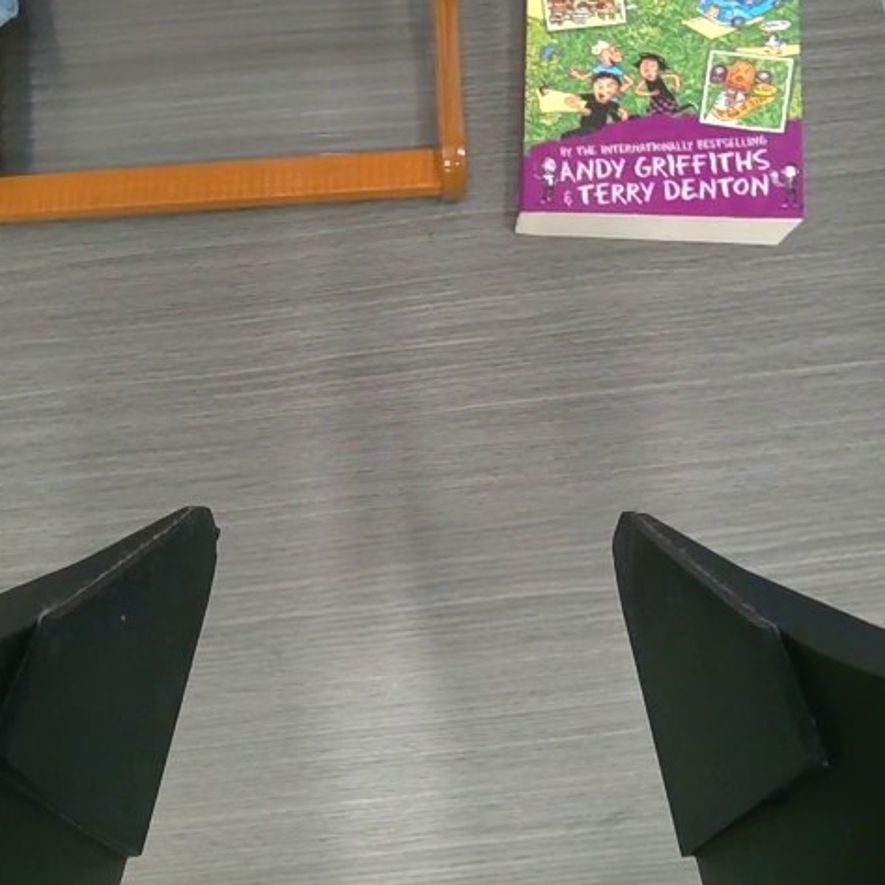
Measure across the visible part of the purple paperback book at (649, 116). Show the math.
Physical span: about 12.7 cm
Edges: (525, 116), (801, 116)
Span in pixels = 801 - 525 = 276 px
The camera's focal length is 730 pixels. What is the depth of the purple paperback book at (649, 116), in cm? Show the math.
Distance = focal length * physical span / span in pixels = 730 * 12.7 / 276 = 33.6 cm
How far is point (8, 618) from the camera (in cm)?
8.7
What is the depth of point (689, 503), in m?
0.338
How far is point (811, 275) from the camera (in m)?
0.352
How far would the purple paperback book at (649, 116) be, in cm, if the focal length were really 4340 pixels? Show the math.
Distance = focal length * physical span / span in pixels = 4340 * 12.7 / 276 = 199.7 cm
